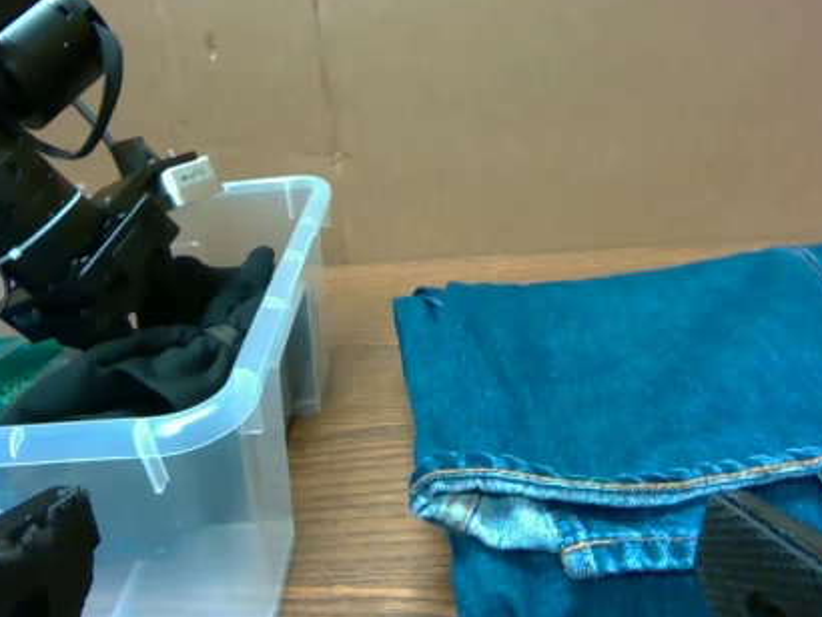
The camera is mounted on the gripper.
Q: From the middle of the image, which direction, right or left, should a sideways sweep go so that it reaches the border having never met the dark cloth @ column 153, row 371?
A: Right
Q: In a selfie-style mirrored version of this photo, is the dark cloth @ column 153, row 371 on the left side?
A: No
